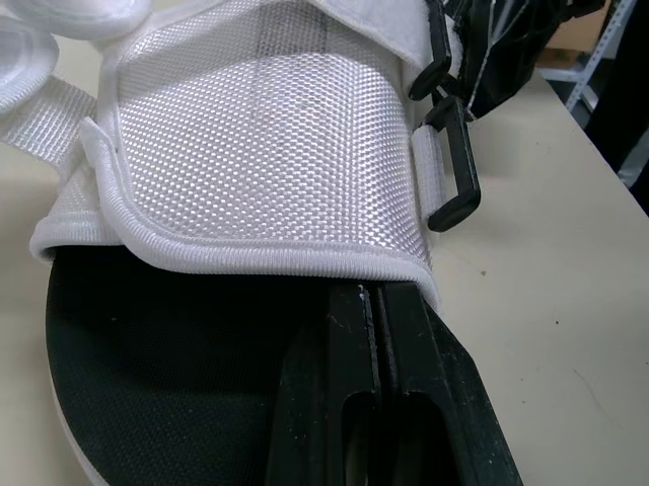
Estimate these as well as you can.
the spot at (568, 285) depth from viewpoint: 15.4 centimetres
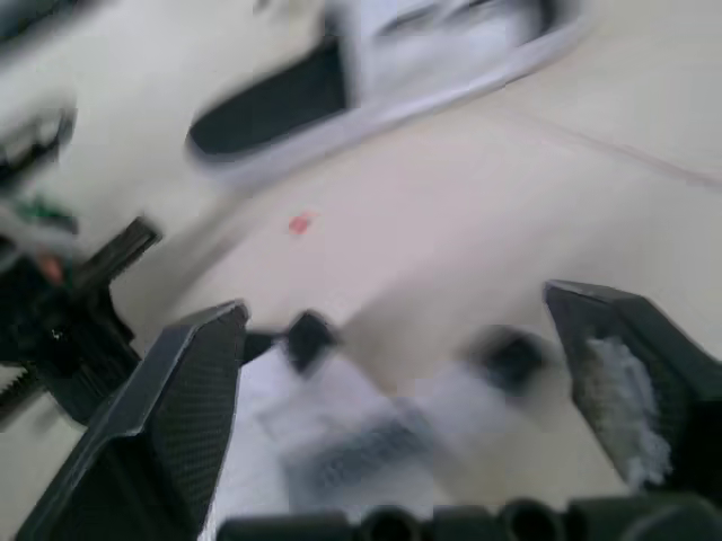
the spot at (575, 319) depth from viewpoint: 8.8 centimetres
